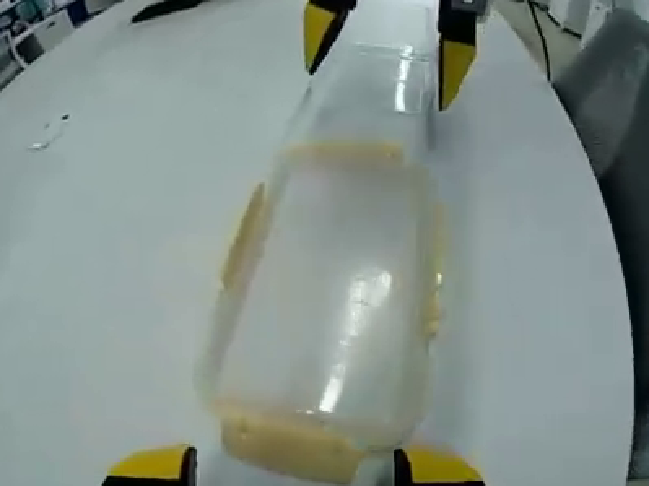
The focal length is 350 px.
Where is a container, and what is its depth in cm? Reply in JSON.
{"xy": [314, 361], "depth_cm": 16.4}
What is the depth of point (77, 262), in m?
0.210
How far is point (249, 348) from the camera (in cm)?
17.0
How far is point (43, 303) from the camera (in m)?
0.198
